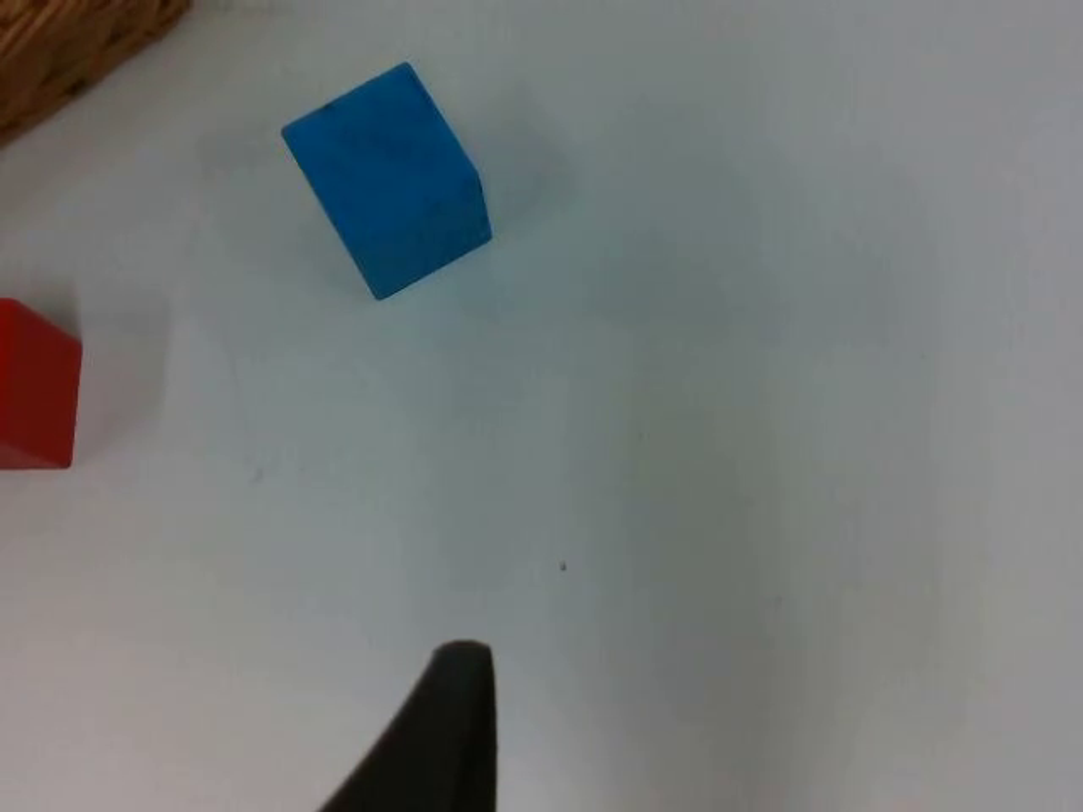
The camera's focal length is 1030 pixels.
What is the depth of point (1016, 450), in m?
0.361
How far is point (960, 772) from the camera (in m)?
0.335
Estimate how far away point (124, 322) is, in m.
0.385
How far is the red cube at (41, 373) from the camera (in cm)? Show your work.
Real span ≈ 5.4 cm
Endpoints: (41, 312), (41, 469)
Apparent span = 469 - 312 = 157 px
Depth = focal length × real span / apparent span = 1030 × 5.4 / 157 = 35.4 cm
